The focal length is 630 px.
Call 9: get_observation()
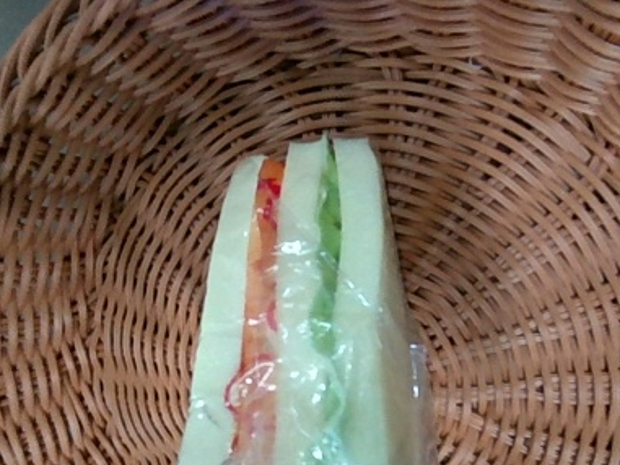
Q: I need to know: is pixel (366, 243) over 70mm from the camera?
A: yes
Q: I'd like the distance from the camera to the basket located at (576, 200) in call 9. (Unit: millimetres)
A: 189mm
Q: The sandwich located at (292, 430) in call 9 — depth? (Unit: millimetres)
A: 136mm
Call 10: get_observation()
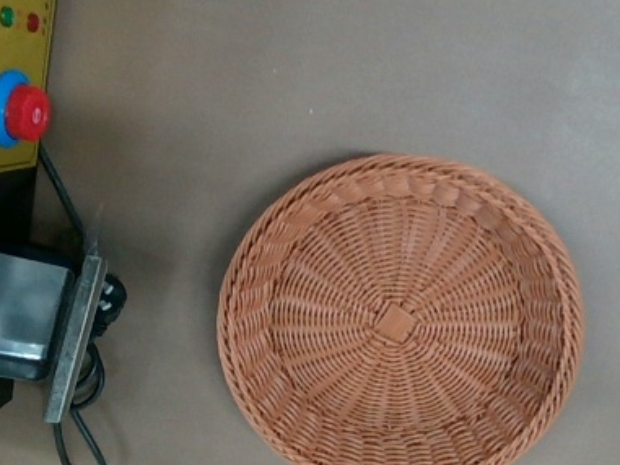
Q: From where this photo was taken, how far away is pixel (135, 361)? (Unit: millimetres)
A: 587mm
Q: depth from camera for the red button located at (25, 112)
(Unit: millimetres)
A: 471mm
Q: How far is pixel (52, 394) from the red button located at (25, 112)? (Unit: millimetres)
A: 228mm
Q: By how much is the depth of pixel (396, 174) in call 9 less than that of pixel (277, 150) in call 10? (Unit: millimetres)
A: 335mm
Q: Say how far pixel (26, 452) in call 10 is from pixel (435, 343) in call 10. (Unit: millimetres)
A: 417mm
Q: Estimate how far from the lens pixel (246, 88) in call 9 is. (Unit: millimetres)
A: 213mm
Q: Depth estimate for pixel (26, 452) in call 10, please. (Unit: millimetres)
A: 618mm
